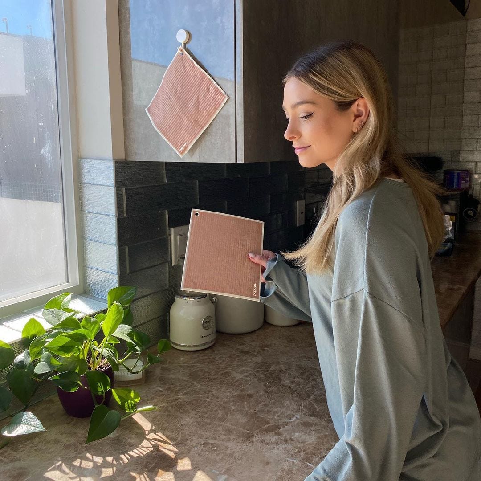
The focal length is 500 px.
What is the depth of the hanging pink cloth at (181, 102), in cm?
119.4
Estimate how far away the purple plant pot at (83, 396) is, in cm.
113.2
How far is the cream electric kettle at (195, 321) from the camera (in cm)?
150.3
